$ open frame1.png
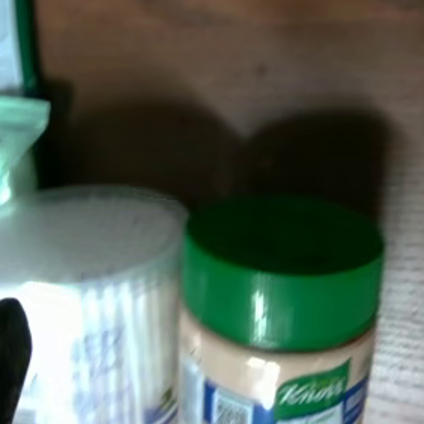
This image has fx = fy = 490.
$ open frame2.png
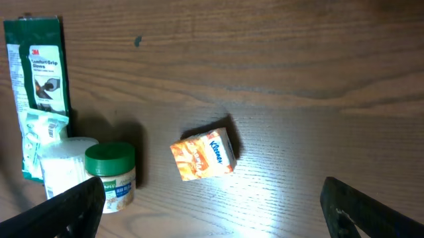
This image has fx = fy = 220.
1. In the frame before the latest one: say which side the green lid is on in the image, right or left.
right
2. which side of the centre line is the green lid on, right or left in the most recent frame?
left
